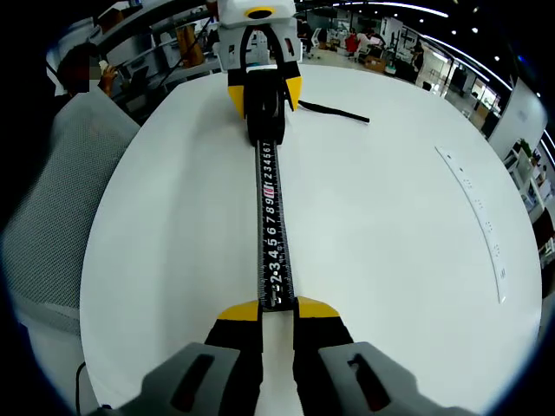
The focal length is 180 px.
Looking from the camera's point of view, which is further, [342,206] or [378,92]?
[378,92]

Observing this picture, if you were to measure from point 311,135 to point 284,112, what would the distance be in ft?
0.168

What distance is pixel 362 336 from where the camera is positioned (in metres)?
0.108

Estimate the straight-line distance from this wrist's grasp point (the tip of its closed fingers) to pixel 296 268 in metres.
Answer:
0.025

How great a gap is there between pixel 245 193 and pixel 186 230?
68 millimetres

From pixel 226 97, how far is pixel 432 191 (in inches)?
15.33

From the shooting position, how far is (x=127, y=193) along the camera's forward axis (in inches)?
7.28

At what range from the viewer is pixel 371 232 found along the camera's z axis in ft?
0.501

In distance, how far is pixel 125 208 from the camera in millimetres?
173

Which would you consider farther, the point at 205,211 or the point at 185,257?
the point at 205,211

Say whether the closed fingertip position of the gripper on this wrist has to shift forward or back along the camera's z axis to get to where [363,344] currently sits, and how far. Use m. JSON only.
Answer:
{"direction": "back", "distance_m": 0.072}

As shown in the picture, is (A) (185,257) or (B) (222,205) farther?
(B) (222,205)

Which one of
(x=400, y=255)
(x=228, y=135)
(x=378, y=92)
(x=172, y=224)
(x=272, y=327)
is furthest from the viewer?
(x=378, y=92)

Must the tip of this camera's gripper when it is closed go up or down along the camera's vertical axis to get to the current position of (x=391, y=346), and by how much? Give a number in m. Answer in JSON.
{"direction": "down", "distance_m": 0.046}

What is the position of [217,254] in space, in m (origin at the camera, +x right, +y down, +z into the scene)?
(-0.053, 0.034, 0.146)

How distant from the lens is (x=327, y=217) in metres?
0.162

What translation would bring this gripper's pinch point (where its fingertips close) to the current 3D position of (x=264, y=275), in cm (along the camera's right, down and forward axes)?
(-1.5, -1.8, 0.1)

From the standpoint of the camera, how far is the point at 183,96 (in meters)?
0.343

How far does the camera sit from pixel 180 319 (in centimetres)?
11.6

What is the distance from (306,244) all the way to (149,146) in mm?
289

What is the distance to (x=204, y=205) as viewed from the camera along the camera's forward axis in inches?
6.73

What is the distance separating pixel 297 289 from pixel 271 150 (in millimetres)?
145

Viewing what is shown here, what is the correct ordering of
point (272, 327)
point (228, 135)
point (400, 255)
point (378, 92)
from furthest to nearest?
point (378, 92) → point (228, 135) → point (400, 255) → point (272, 327)

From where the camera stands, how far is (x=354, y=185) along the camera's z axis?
0.180 metres

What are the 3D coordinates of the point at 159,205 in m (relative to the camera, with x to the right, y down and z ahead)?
(-0.134, -0.009, 0.173)

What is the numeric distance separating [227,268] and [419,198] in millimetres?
219

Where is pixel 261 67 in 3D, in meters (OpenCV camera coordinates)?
(-0.057, -0.455, 0.432)
